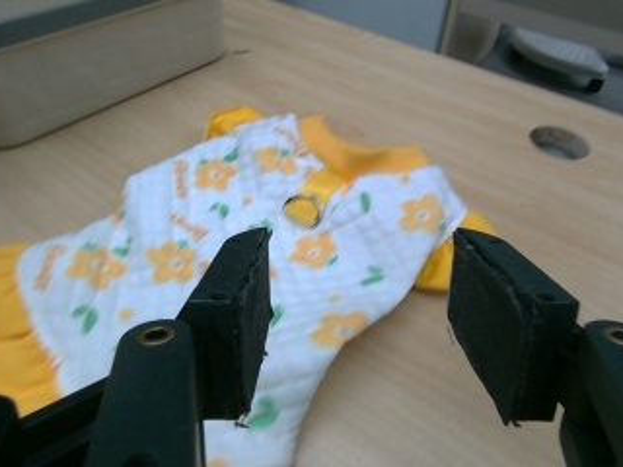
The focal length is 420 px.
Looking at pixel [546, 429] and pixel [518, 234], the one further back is pixel [518, 234].
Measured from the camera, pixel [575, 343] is 67 millimetres away.
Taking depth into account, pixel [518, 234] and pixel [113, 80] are 344 millimetres apart.
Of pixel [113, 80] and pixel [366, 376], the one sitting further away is pixel [113, 80].
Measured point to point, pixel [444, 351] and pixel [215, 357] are 175 millimetres apart.
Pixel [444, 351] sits 220 millimetres from the camera.
